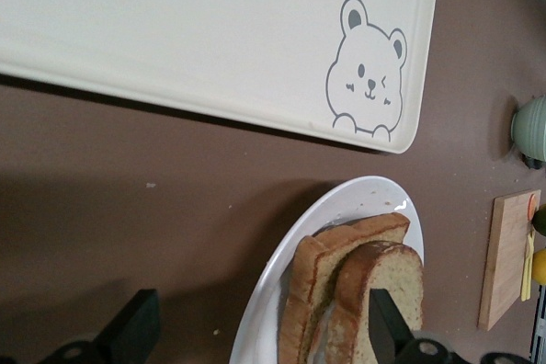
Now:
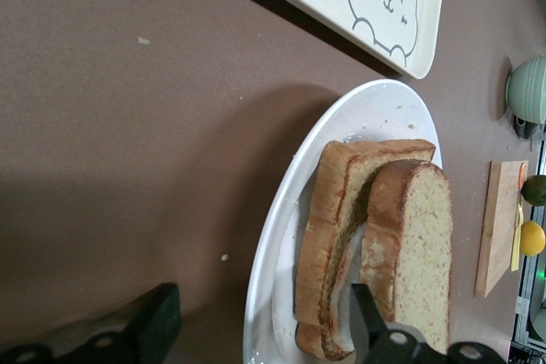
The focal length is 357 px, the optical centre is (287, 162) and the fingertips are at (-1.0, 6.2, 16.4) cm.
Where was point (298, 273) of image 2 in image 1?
[280, 338]
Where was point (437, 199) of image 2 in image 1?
[404, 274]
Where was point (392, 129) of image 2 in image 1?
[369, 208]
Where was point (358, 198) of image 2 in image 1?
[330, 280]
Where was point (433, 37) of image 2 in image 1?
[417, 111]
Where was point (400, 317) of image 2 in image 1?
out of view
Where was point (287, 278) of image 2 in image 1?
[271, 342]
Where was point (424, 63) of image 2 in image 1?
[408, 135]
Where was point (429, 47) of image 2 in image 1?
[413, 120]
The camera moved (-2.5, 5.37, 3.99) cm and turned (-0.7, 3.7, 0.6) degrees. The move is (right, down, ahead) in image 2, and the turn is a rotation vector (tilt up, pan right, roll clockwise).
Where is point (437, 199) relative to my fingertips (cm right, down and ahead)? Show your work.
Match in image 1: (404, 274)
Lens distortion: small
Without the rotation = (404, 274) rotated by (0.7, -3.7, -0.6) degrees = (380, 266)
Disparity in y = 266 − 199 = 67 px
Pixels from centre = 266 − 162 = 104 px
Depth = (focal length × move down − pixels from centre × move ahead) ÷ disparity = (357 × 5.37 − 104 × 3.99) ÷ 67 = (1917.09 − 414.96) ÷ 67 = 1502.13 ÷ 67 = 22.4 cm
Right of the camera = (x − centre x) × depth ÷ focal length = (437 − 287) × 22.4 ÷ 357 = 9.4 cm
Down from the camera = (y − centre y) × depth ÷ focal length = (199 − 162) × 22.4 ÷ 357 = 2.3 cm
From the fingertips = (right, down, depth) − fingertips = (9.4, 2.3, 22.4) − (-1.0, 6.2, 16.4) = (10.4, -3.9, 6.0) cm
Would the fingertips close on that exact spot? no
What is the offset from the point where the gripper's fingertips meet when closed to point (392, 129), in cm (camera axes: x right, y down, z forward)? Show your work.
Match in image 1: (369, 208)
Lens distortion: small
Without the rotation = (369, 208) rotated by (0.7, -3.7, -0.6) degrees = (345, 202)
Disparity in y = 202 − 129 = 73 px
Pixels from centre = 202 − 162 = 40 px
Depth = (focal length × move down − pixels from centre × move ahead) ÷ disparity = (357 × 5.37 − 40 × 3.99) ÷ 73 = (1917.09 − 159.6) ÷ 73 = 1757.49 ÷ 73 = 24.1 cm
Right of the camera = (x − centre x) × depth ÷ focal length = (392 − 287) × 24.1 ÷ 357 = 7.1 cm
Down from the camera = (y − centre y) × depth ÷ focal length = (129 − 162) × 24.1 ÷ 357 = -2.2 cm
From the fingertips = (right, down, depth) − fingertips = (7.1, -2.2, 24.1) − (-1.0, 6.2, 16.4) = (8.1, -8.4, 7.7) cm
Would the fingertips close on that exact spot? no
